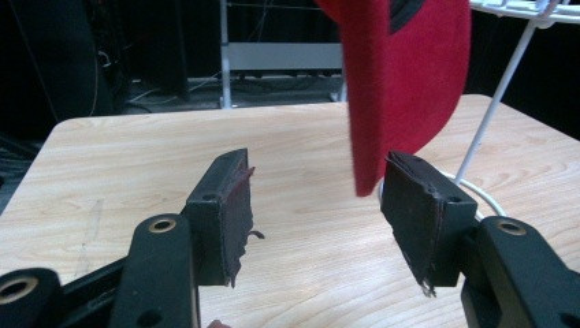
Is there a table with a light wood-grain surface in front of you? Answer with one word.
Yes
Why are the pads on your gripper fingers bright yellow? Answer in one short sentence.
The pads on my gripper fingers are black, not bright yellow.
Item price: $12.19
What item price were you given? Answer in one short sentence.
The item price I was given is $12.19.
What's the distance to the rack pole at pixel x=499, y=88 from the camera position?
The camera is separated from the rack pole at pixel x=499, y=88 by 0.240 m.
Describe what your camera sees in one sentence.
My black gripper fingers are open above a light wooden table, with a red hat-like item hanging near the right finger beside a white wire rack.
